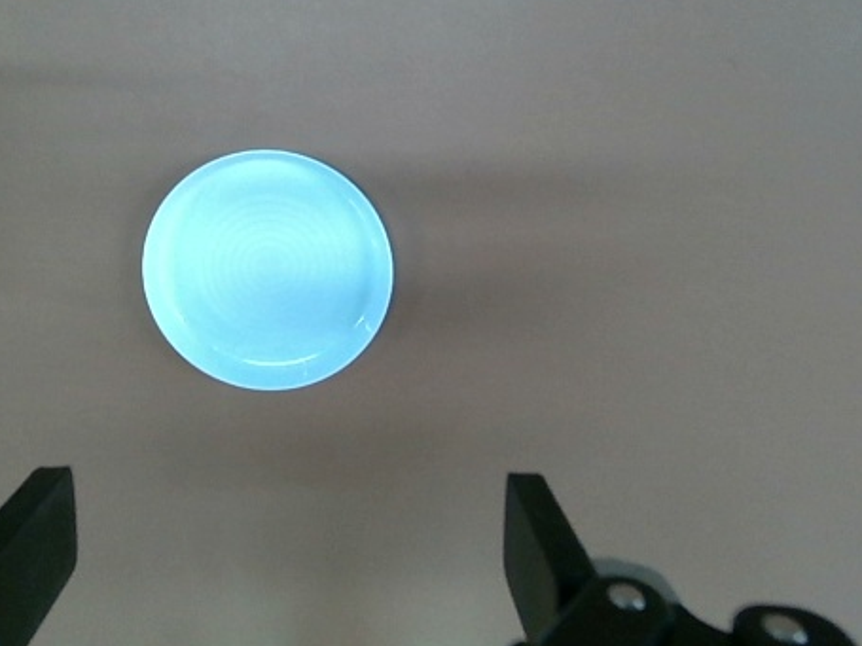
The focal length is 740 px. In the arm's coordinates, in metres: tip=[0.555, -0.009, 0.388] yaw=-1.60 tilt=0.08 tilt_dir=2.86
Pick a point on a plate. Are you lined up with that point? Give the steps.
Plate: at (268, 251)
Spot straight below the gripper: (336, 203)
Error right in the image ~ -0.053 m
Error up in the image ~ -0.037 m
Image right, in the arm's axes = (cos(yaw), sin(yaw)) = (cos(-1.60), sin(-1.60)) = (-0.029, -1.000)
Image up, in the arm's axes = (-sin(yaw), cos(yaw)) = (1.000, -0.029)
Move = error right * image right + error up * image up = -0.053 * (-0.029, -1.000) + (-0.037) * (1.000, -0.029) = (-0.035, 0.054) m
Target = tip + move = (0.555, -0.009) + (-0.035, 0.054) = (0.520, 0.045) m
Distance to move = sqrt((-0.035)**2 + 0.054**2) = 0.064 m
Lined up (within 0.02 m)? 0.064 >= 0.02, so no
